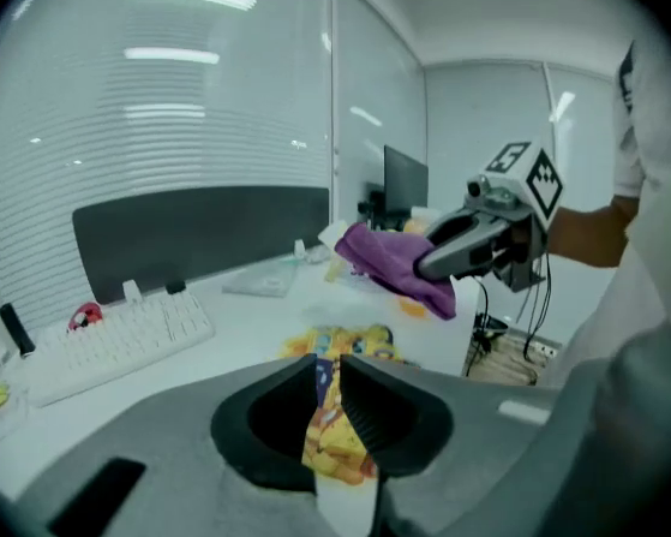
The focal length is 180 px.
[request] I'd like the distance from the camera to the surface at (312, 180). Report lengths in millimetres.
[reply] Somewhere near 678 mm.
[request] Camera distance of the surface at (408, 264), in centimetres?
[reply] 17.4 cm or so.
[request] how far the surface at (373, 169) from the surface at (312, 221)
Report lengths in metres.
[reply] About 0.578 m.
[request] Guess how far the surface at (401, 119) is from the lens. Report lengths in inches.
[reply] Looks like 41.9 in.
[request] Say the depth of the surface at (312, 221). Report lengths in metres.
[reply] It's 0.695 m away.
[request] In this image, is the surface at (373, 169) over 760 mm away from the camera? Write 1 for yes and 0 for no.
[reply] 1
